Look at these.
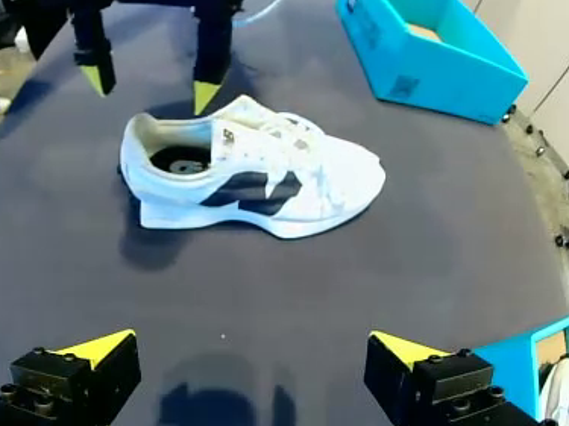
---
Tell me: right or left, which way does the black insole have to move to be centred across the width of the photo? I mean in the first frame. Right
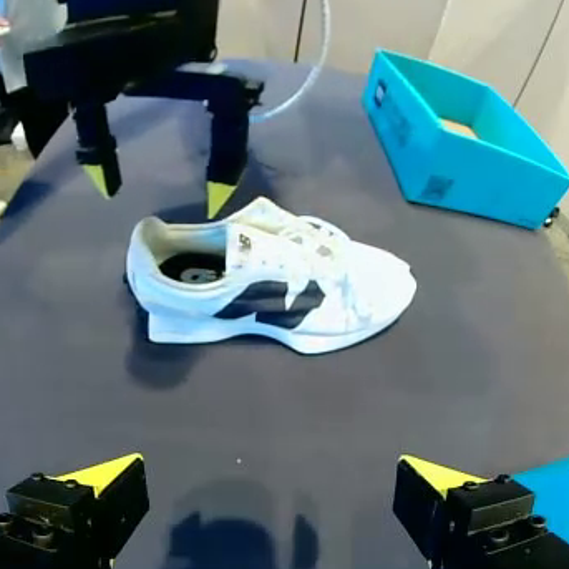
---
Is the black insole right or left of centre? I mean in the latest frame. Left
